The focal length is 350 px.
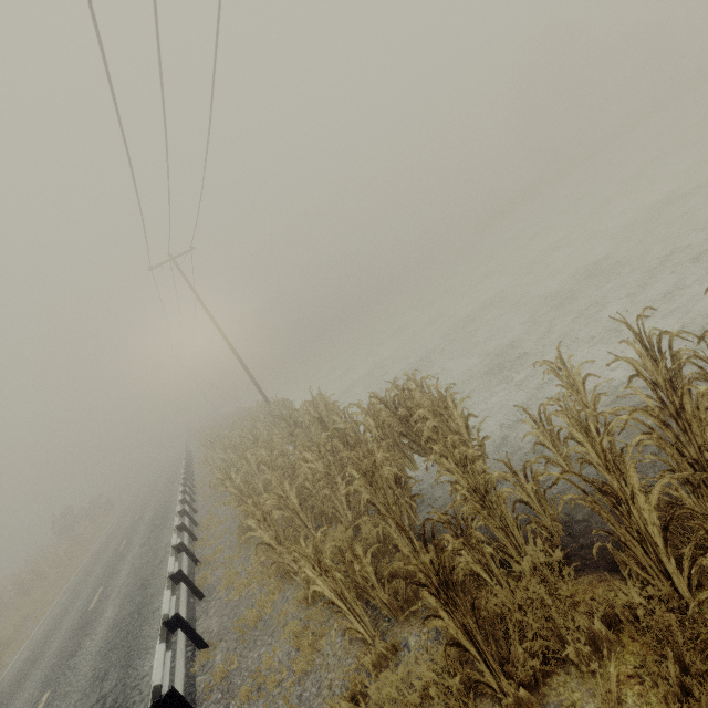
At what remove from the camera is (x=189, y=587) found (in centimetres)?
834

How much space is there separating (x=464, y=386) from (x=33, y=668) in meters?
15.7

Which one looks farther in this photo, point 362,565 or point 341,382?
point 341,382

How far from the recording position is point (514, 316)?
12992 mm

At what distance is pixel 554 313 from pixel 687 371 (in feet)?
18.5

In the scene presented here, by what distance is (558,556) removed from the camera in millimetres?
3793

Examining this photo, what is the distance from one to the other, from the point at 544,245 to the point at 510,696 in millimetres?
22827

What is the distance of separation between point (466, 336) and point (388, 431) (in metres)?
8.15

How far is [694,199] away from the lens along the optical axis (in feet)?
39.8

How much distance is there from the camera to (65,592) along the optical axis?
1767 cm

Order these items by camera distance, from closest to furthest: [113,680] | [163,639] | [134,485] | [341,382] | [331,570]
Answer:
[331,570], [163,639], [113,680], [341,382], [134,485]

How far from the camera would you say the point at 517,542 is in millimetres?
4125

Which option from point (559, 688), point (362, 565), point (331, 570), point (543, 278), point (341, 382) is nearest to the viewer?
point (559, 688)

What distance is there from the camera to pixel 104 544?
22281 mm

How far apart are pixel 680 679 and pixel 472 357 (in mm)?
9775

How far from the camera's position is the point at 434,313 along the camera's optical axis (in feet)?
79.8

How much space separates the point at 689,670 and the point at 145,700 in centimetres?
795

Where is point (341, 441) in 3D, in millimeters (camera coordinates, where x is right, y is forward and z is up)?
(-288, 8016, -1991)

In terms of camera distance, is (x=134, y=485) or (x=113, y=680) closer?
(x=113, y=680)

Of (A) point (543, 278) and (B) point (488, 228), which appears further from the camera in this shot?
(B) point (488, 228)
